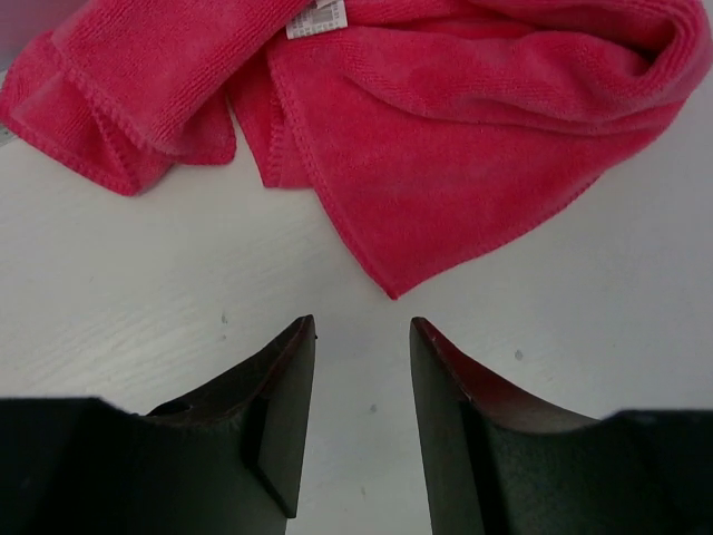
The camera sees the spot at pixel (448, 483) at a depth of 3.3 inches.
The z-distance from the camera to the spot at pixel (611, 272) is 8.4 inches.
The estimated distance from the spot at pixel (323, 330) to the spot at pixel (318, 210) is 2.2 inches.
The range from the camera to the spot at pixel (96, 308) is 8.1 inches.
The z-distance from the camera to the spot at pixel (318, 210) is 8.1 inches.
